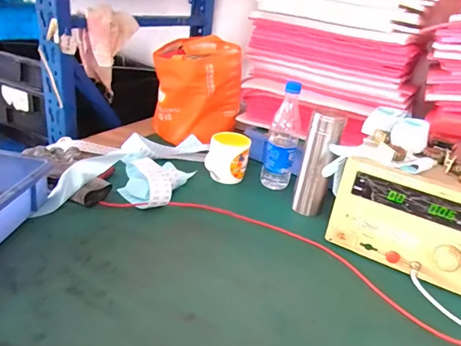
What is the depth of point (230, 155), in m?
0.780
